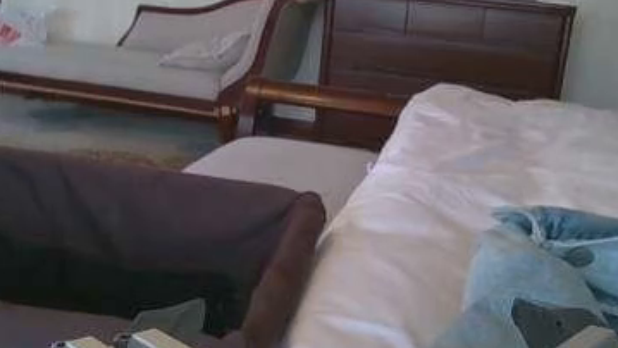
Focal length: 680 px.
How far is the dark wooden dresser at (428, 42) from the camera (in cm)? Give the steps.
Real span ≈ 113.3 cm
Opposite edges: (325, 33), (565, 55)
Span in pixels = √((565 - 325)² + (55 - 33)²) = 241 px
Distance = focal length · real span / span in pixels = 680 · 113.3 / 241 = 319.7 cm
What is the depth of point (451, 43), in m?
3.220
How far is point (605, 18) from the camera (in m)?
3.498
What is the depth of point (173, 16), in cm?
377.7
